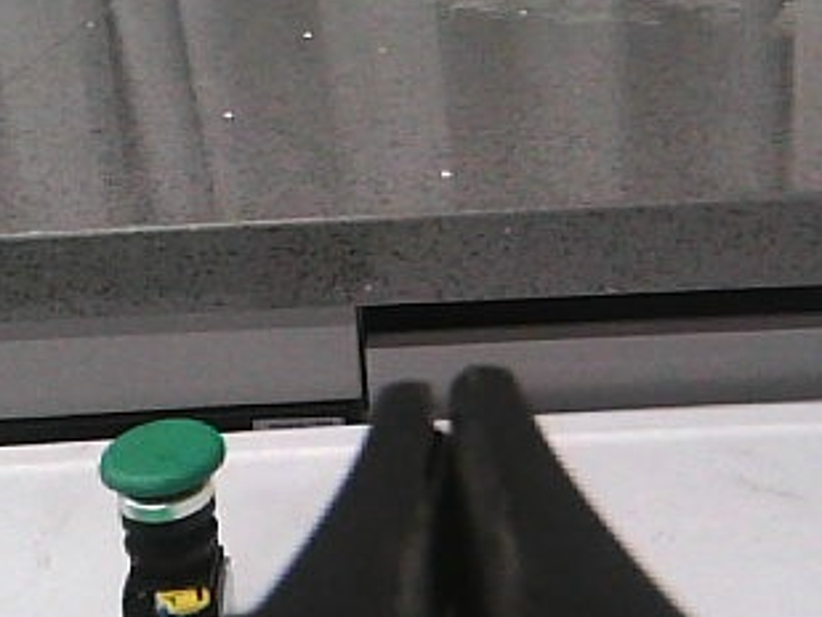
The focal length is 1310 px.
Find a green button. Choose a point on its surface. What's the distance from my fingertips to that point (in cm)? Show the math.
Where the fingertips would meet: at (466, 477), depth ≈ 11.7 cm
Green button: at (166, 456), depth ≈ 40.3 cm
Ahead = object depth − fingertip depth = 40.3 − 11.7 = 28.6 cm
Right of the fingertips ≈ -8.5 cm
Down from the fingertips ≈ 7.2 cm
Straight-line distance = √(ahead² + right² + down²) = √(28.6² + (-8.5)² + 7.2²) = 30.7 cm
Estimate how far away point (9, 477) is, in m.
0.540
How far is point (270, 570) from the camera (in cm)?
47.0
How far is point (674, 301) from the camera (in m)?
0.574
